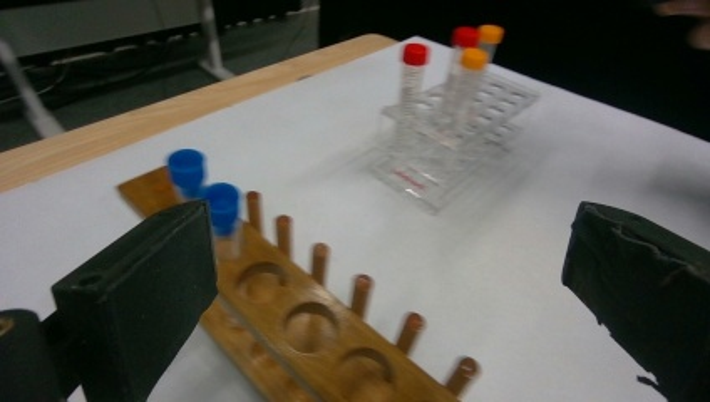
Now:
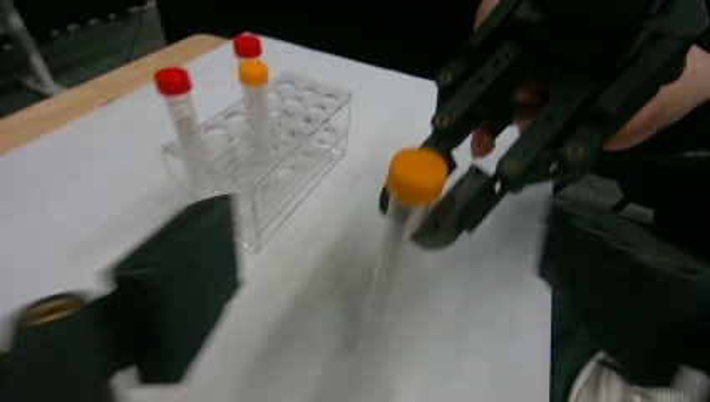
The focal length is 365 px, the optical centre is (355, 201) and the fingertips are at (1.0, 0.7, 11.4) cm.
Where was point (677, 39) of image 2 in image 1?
out of view
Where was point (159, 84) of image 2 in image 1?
[405, 55]
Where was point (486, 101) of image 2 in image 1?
out of view
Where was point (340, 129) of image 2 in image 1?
[516, 128]
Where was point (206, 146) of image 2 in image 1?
[416, 115]
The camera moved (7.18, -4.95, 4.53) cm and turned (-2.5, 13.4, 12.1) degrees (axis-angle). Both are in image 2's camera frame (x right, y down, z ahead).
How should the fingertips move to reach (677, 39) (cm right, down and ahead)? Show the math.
Match in image 1: out of view, so can't triangulate
Depth: about 12.9 cm
Right of the camera = (x - centre x) * depth / focal length = (677 - 355) * 12.9 / 365 = 11.4 cm
Down from the camera = (y - centre y) * depth / focal length = (39 - 201) * 12.9 / 365 = -5.7 cm
Offset = (right, down, depth) - fingertips = (11.4, -5.7, 12.9) - (1.0, 0.7, 11.4) = (10.4, -6.4, 1.5) cm
Is that point where the fingertips would close? no
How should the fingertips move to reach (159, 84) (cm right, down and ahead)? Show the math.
Match in image 1: (405, 55)
Lens distortion: small
Corrected for the turn = (405, 55) rotated by (2.5, -13.4, -12.1) degrees = (286, 37)
Disparity in x = 286 - 159 = 127 px
Pixels from centre = 286 - 355 = -69 px
Depth = (focal length * move right - pixels from centre * move ahead) / disparity = (365 * 7.18 - (-69) * 4.53) / 127 = (2620.7 - (-312.57)) / 127 = 2933.27 / 127 = 23.1 cm
Right of the camera = (x - centre x) * depth / focal length = (159 - 355) * 23.1 / 365 = -12.4 cm
Down from the camera = (y - centre y) * depth / focal length = (84 - 201) * 23.1 / 365 = -7.4 cm
Offset = (right, down, depth) - fingertips = (-12.4, -7.4, 23.1) - (1.0, 0.7, 11.4) = (-13.4, -8.1, 11.7) cm
Is that point where the fingertips would close? no
